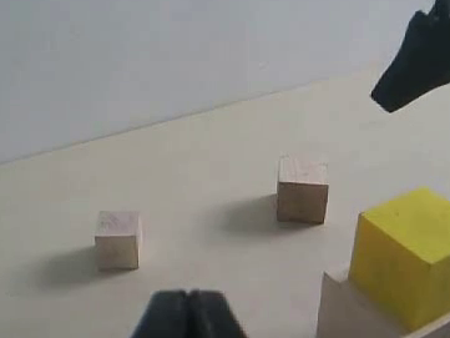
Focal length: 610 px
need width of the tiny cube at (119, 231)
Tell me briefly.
Somewhere near 4.2 centimetres.
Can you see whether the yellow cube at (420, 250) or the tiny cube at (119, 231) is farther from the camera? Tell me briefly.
The tiny cube sits farther back.
